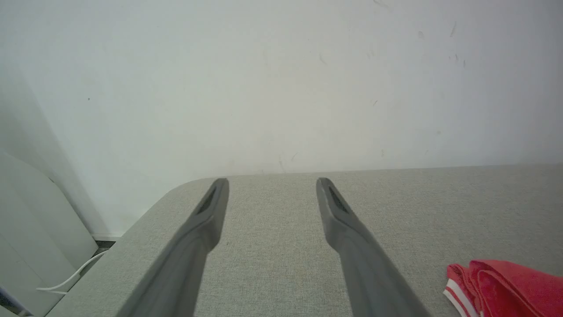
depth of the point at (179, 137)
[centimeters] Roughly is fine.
61 cm

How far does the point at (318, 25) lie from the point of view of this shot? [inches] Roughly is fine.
18 in

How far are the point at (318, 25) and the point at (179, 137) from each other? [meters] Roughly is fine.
0.46 m

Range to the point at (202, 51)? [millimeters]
502 mm

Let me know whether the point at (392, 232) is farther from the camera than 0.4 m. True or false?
False

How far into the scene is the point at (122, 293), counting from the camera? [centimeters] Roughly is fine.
25 cm

